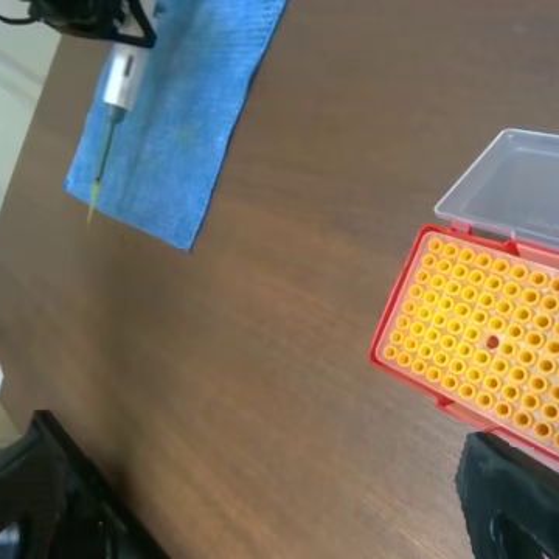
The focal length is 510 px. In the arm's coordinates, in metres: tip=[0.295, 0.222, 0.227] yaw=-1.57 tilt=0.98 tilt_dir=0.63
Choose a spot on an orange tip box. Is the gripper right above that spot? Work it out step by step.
Orange tip box: at (528, 334)
Spot straight below the gripper: (523, 429)
Gap right in the picture ~ 0.006 m
Gap up in the picture ~ 0.043 m
Picture right, in the arm's axes = (cos(yaw), sin(yaw)) = (cos(-1.57), sin(-1.57)) = (0.001, -1.000)
Picture up, in the arm's axes = (-sin(yaw), cos(yaw)) = (1.000, 0.001)
Move = gap right * picture right + gap up * picture up = 0.006 * (0.001, -1.000) + 0.043 * (1.000, 0.001) = (0.043, -0.006) m
Goal = tip + move = (0.295, 0.222) + (0.043, -0.006) = (0.338, 0.216) m
Distance to move = sqrt(0.043**2 + (-0.006)**2) = 0.043 m
Lined up (within 0.02 m)? 0.043 >= 0.02, so no
